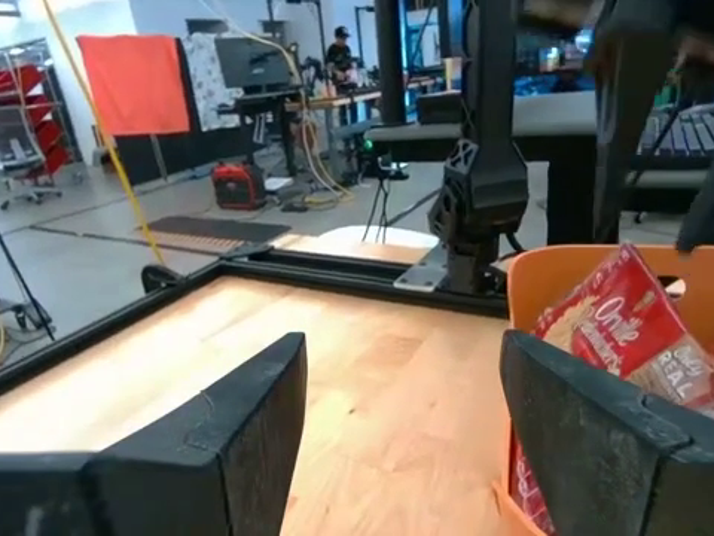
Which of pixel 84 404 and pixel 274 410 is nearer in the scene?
pixel 274 410

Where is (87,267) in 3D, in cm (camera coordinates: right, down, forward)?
(-189.6, -0.5, 337.6)

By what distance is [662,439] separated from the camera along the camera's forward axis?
6.0 centimetres

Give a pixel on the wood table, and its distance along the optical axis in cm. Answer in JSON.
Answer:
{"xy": [326, 335], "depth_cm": 51.7}

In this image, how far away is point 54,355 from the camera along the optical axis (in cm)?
52.0

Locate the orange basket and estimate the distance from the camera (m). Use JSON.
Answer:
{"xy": [552, 283], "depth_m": 0.346}

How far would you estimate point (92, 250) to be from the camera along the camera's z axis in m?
3.695

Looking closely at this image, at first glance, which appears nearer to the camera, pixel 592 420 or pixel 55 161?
pixel 592 420

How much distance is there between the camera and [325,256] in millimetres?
680

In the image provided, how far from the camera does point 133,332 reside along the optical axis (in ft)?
1.878

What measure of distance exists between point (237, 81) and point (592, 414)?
15.879 ft

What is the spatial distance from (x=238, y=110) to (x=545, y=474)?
192.13 inches

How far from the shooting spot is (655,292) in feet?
0.722

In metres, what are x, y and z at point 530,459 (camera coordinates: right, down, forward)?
(0.033, 0.037, 0.091)

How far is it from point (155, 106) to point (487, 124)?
5.650m

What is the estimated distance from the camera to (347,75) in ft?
16.561

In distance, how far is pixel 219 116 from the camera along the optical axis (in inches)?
187.04

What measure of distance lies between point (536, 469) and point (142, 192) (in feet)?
19.369

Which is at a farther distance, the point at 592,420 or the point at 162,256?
the point at 162,256
